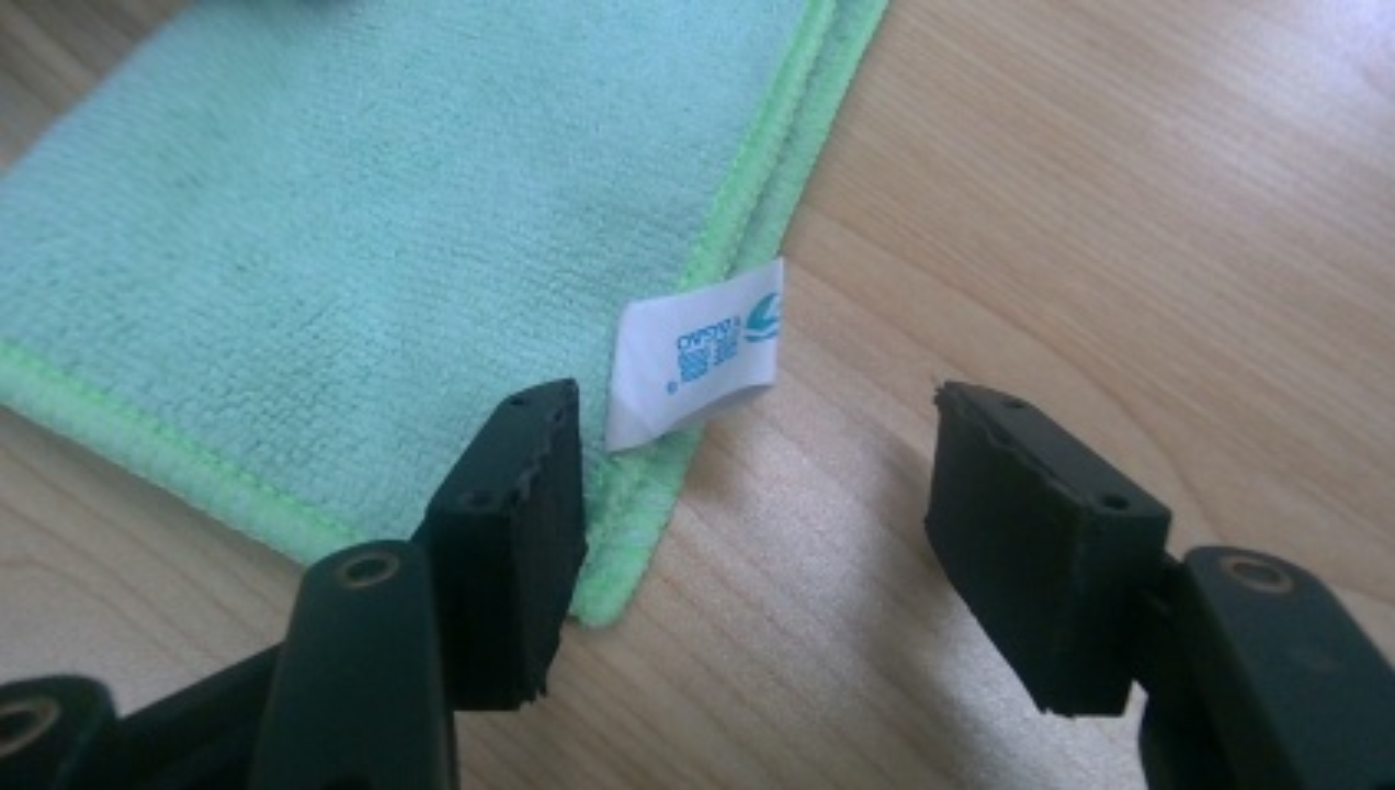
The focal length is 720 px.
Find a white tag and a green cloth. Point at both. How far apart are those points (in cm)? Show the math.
White tag: pixel (699, 337), depth ≈ 10.4 cm
Green cloth: pixel (347, 218), depth ≈ 11.7 cm
Difference across the image ≈ 6.2 cm
Depth difference = 11.7 − 10.4 = 1.3 cm
Straight-line distance = √(difference across the image² + depth difference²) = √(6.2² + 1.3²) = 6.3 cm
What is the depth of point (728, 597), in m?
0.106
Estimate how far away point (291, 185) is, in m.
0.129
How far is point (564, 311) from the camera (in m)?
0.110
